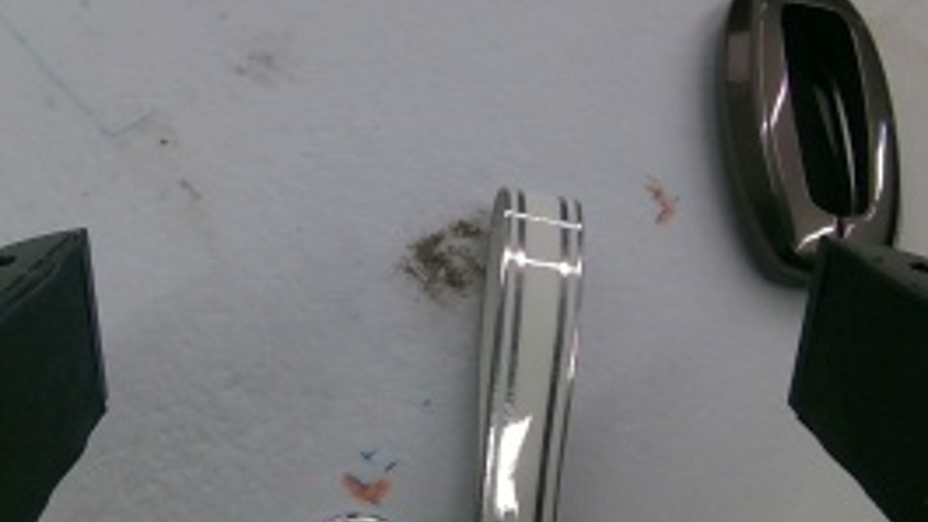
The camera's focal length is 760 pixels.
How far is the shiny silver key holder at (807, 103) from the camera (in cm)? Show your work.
Actual size ≈ 3.9 cm
Opposite edges: (722, 70), (876, 53)
Apparent size = sqrt((876 - 722)^2 + (70 - 53)^2) = 155 px
Depth = focal length * actual size / apparent size = 760 * 3.9 / 155 = 19.1 cm
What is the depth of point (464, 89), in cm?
20.0
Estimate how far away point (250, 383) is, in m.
0.16
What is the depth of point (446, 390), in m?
0.16
